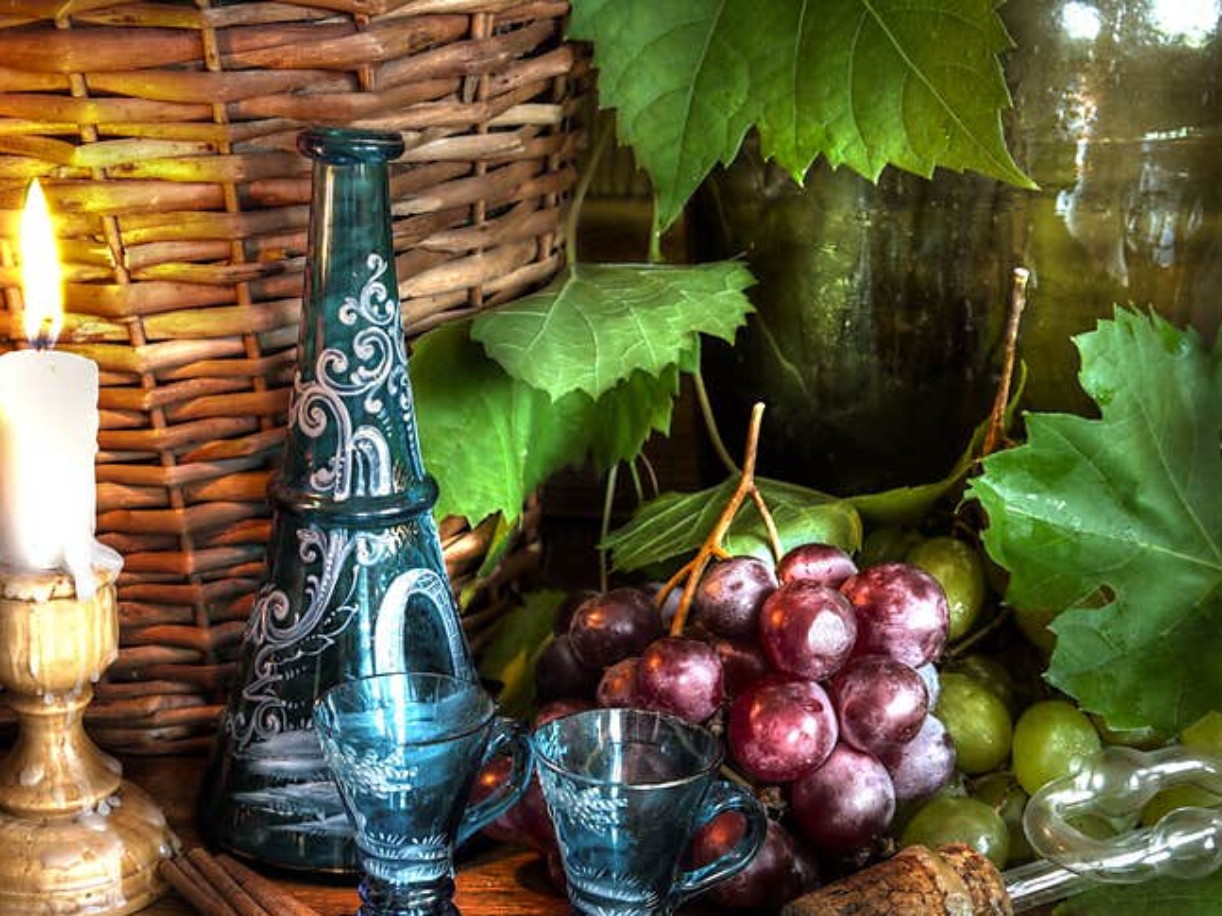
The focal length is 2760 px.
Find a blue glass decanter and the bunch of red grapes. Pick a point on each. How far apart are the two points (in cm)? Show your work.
Blue glass decanter: at (337, 537), depth ≈ 70.7 cm
Bunch of red grapes: at (775, 703), depth ≈ 69.2 cm
Offset across the image ≈ 11.9 cm
Depth offset = 70.7 - 69.2 = 1.5 cm
Total distance = √(offset across the image² + depth offset²) = √(11.9² + 1.5²) = 12.0 cm
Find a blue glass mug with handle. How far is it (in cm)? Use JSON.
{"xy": [633, 845], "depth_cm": 64.9}
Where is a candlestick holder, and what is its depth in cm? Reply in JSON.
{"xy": [50, 771], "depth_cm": 70.6}
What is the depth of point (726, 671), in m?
0.718
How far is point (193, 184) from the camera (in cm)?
70.2
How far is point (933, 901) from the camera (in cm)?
65.8
